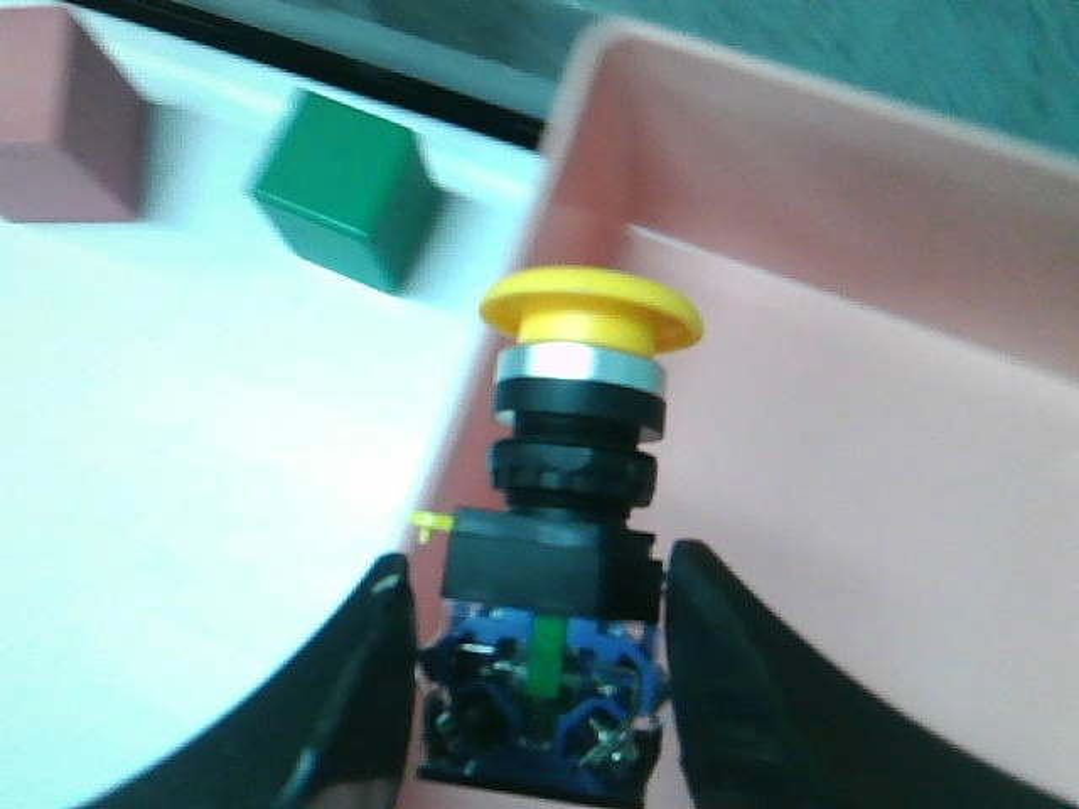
### Is the right half of the image free of the pink cube at 73,117?
yes

### If the two objects switched spots, which would shift left in the camera's view, the pink cube at 73,117 or the green cube at 346,189?
the green cube

### To get the green cube at 346,189 more centred, should the arm rotate the camera a bit left?
yes

